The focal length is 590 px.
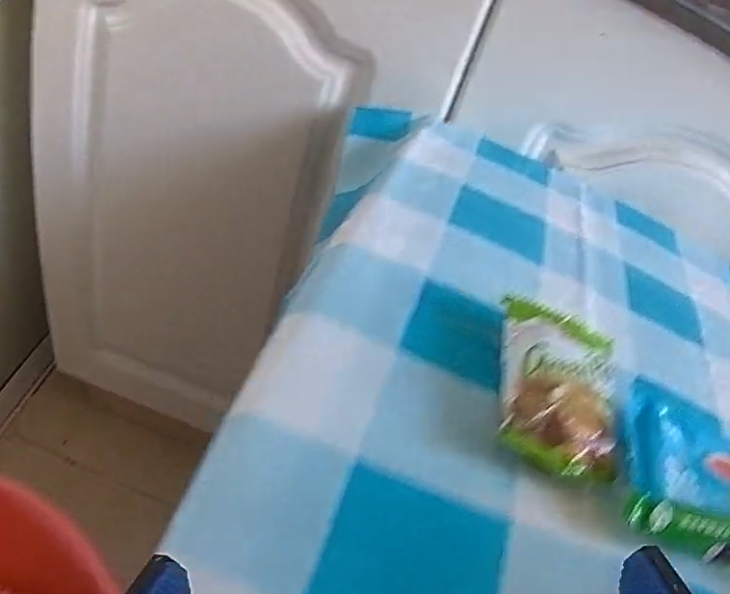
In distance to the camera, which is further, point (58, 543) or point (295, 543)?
point (58, 543)

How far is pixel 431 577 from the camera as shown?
6.22 inches

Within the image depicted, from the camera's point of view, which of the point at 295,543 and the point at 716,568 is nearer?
the point at 295,543

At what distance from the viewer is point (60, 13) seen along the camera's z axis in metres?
0.45

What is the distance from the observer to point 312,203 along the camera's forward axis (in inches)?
20.00

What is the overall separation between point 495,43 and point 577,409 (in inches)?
11.65

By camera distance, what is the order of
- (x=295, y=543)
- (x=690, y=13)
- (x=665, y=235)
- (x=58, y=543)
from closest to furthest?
(x=295, y=543), (x=58, y=543), (x=690, y=13), (x=665, y=235)

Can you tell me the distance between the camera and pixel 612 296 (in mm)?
312

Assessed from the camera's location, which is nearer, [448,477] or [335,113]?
[448,477]

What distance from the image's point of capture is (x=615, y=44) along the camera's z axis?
0.37 m

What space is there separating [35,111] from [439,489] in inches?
21.69

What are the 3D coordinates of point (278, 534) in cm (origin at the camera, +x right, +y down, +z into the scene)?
(-2.5, 6.6, 15.7)

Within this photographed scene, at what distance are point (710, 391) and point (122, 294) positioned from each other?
58.2 cm

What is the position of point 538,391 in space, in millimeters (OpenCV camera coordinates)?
(62, 33, 201)

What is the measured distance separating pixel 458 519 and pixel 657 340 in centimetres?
18.2

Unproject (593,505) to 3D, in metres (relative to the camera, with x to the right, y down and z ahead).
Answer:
(0.084, 0.074, 0.195)

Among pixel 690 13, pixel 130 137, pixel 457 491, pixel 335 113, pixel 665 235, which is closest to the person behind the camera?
pixel 457 491

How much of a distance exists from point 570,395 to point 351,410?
8.0cm

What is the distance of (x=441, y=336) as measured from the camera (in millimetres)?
242

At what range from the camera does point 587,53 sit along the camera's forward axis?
0.38m

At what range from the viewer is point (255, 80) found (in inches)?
17.82

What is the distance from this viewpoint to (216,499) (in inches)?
6.30

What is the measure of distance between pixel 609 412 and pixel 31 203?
741 mm
